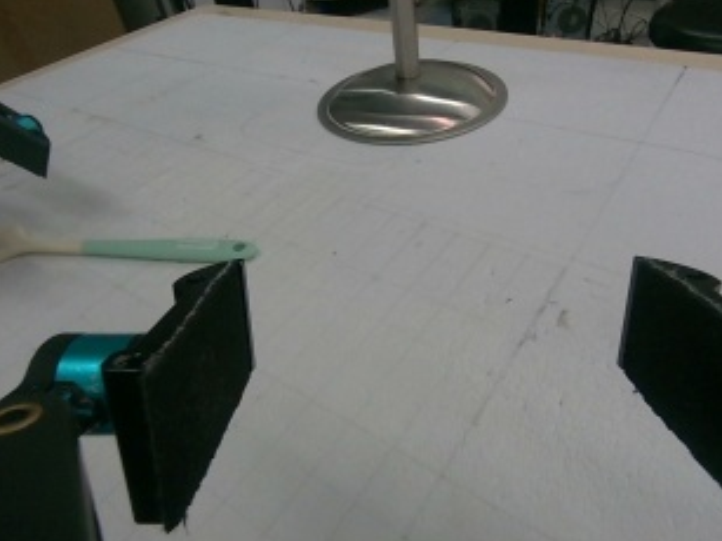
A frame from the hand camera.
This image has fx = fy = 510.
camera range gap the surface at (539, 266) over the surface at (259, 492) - 0.06 meters
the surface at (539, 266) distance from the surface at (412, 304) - 0.06 meters
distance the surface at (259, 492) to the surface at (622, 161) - 0.27 meters
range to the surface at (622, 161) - 0.30 meters
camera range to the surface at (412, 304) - 0.24 meters
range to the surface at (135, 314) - 0.26 meters
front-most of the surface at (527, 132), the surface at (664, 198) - the surface at (664, 198)
